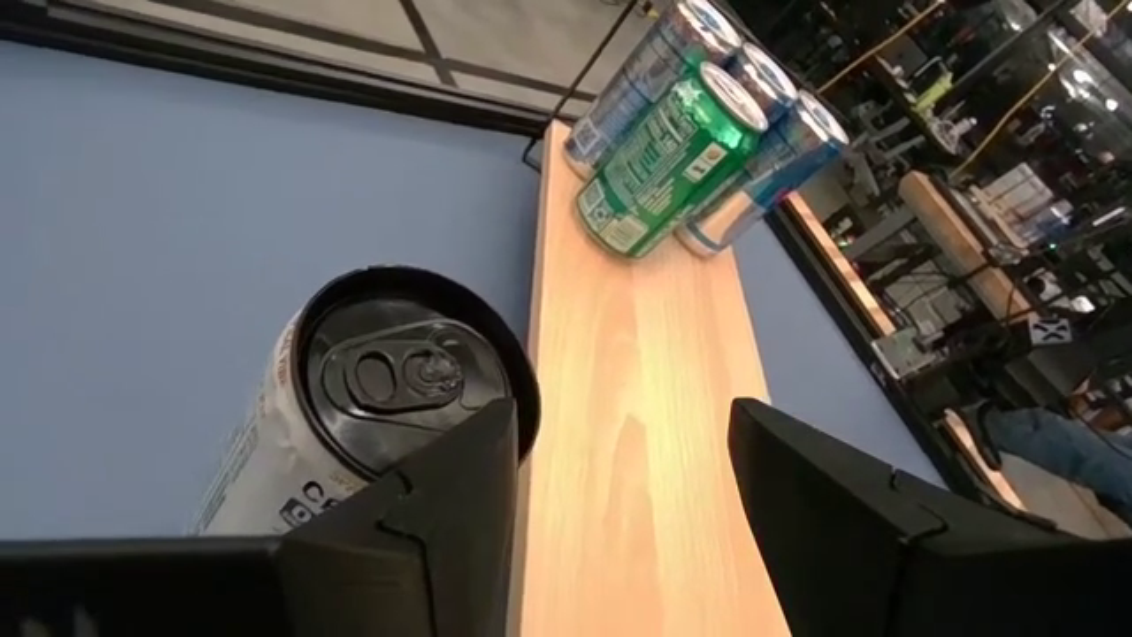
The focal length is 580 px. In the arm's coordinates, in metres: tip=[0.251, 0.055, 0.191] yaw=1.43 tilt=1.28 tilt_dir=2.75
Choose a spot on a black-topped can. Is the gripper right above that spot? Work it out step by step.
Black-topped can: at (398, 383)
Going straight down, the gripper lands: below the picture
Error right in the picture ~ -0.035 m
Error up in the picture ~ 0.008 m
Picture right, in the arm's axes = (cos(yaw), sin(yaw)) = (cos(1.43), sin(1.43)) = (0.140, 0.990)
Picture up, in the arm's axes = (-sin(yaw), cos(yaw)) = (-0.990, 0.140)
Move = error right * picture right + error up * picture up = -0.035 * (0.140, 0.990) + 0.008 * (-0.990, 0.140) = (-0.013, -0.034) m
Target = tip + move = (0.251, 0.055) + (-0.013, -0.034) = (0.238, 0.021) m
Length of the move = sqrt((-0.013)**2 + (-0.034)**2) = 0.036 m
Lined up (within 0.02 m)? 0.036 >= 0.02, so no
